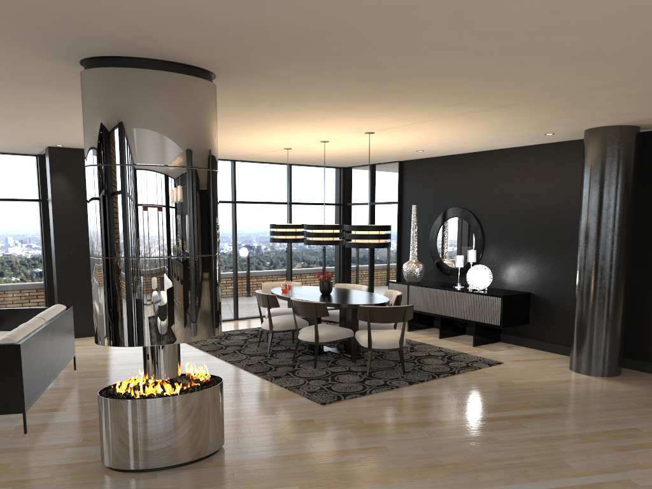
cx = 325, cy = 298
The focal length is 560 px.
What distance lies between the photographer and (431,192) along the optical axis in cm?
902

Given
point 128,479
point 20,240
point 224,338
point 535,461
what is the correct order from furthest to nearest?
point 20,240 → point 224,338 → point 535,461 → point 128,479

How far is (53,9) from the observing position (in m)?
2.72

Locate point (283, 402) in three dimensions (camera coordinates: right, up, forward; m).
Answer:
(-0.41, -1.00, 5.40)

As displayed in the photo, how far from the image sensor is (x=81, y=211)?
26.6 ft

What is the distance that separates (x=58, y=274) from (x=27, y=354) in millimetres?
3707

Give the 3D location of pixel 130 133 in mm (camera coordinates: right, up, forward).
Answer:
(-1234, 1043, 3554)

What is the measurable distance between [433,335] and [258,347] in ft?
8.93

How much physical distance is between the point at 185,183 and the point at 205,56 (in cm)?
80

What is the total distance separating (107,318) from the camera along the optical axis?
3.72 metres

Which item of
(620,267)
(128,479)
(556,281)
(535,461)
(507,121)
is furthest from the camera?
(556,281)

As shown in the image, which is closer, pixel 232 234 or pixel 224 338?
pixel 224 338

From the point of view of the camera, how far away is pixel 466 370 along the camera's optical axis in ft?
21.3

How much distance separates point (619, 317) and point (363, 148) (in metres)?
3.93

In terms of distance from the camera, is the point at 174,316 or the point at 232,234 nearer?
the point at 174,316

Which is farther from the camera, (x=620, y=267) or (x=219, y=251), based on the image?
(x=620, y=267)

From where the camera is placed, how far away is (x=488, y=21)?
287 cm

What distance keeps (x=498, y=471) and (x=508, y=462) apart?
186 mm

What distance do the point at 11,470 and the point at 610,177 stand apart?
20.2ft

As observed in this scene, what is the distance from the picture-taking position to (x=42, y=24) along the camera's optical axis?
2.92m

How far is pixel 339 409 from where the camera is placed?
5207 mm

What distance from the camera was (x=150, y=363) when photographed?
397 cm

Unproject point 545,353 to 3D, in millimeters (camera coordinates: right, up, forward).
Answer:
(2899, -729, 7408)
